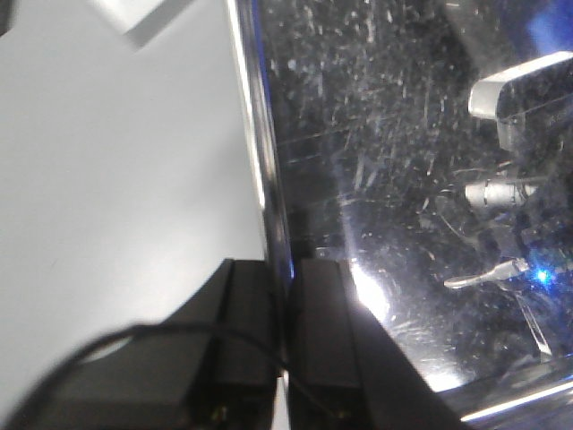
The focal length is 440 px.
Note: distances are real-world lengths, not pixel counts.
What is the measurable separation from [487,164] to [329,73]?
60 mm

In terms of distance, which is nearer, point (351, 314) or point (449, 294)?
point (351, 314)

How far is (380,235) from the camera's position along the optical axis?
14.2cm

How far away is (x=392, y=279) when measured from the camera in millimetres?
145

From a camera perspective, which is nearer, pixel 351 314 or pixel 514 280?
pixel 351 314

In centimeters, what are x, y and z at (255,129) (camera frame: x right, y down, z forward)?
(-0.5, -1.7, 11.8)

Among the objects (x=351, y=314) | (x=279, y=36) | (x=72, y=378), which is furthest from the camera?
(x=279, y=36)

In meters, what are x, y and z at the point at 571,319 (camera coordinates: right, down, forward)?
(0.104, 0.044, 0.157)

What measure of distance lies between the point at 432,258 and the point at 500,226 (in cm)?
2.5

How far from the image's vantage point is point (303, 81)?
0.444 feet

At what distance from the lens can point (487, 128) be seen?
0.14 metres

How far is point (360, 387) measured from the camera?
0.07m

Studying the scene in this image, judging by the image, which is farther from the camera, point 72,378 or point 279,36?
point 279,36

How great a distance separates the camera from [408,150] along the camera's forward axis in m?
0.14

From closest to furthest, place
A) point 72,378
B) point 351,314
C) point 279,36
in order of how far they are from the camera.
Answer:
point 72,378 → point 351,314 → point 279,36

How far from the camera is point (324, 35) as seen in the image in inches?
5.28

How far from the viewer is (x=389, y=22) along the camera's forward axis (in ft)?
0.45

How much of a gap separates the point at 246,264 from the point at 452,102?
8.5cm

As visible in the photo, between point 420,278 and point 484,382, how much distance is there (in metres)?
0.04

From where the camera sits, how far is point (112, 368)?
63mm

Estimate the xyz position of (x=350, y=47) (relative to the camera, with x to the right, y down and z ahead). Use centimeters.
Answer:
(2.3, -4.5, 13.6)

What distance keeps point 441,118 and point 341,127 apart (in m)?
0.03

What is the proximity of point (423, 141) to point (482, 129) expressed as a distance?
0.02 metres
